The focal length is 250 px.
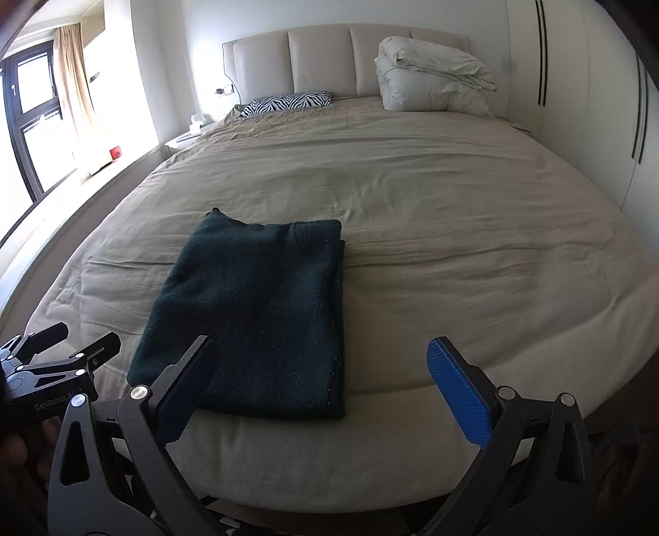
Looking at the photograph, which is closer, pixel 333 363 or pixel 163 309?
pixel 333 363

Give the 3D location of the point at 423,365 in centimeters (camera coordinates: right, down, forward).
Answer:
(10.0, 10.1, 22.9)

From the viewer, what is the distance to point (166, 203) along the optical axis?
55.0cm

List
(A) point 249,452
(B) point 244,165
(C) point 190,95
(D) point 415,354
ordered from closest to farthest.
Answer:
1. (A) point 249,452
2. (D) point 415,354
3. (B) point 244,165
4. (C) point 190,95

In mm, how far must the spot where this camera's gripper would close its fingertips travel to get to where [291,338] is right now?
114

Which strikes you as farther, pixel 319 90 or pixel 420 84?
pixel 319 90

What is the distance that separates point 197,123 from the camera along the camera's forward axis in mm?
1808

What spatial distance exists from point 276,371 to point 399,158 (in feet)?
1.949

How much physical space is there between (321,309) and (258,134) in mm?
982

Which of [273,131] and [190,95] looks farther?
[190,95]

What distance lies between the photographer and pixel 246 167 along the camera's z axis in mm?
655

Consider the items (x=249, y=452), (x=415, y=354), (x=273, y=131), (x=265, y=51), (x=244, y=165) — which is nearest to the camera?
(x=249, y=452)

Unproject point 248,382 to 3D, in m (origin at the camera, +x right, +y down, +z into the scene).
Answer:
(-0.068, 0.107, 0.206)

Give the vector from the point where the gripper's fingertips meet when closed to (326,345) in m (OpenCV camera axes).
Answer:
(0.001, 0.035, 0.089)

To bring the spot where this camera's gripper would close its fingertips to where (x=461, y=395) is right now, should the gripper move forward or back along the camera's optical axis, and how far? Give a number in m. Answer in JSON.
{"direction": "back", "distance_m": 0.056}

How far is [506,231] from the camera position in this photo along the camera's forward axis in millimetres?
365

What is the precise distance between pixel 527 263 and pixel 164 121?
2.689m

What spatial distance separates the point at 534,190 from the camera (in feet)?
1.515

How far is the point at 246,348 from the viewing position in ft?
0.753

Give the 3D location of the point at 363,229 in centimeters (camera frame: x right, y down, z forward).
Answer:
(6.2, -5.5, 39.9)

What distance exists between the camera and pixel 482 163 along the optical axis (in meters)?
0.574

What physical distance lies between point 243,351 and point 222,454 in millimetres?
107

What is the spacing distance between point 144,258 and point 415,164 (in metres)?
0.639

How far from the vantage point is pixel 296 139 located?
823 mm

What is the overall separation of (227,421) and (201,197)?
50.7 cm

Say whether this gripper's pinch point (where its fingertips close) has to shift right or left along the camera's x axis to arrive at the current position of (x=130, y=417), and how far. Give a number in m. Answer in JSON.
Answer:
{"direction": "left", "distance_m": 0.058}

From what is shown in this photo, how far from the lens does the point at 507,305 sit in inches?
10.37
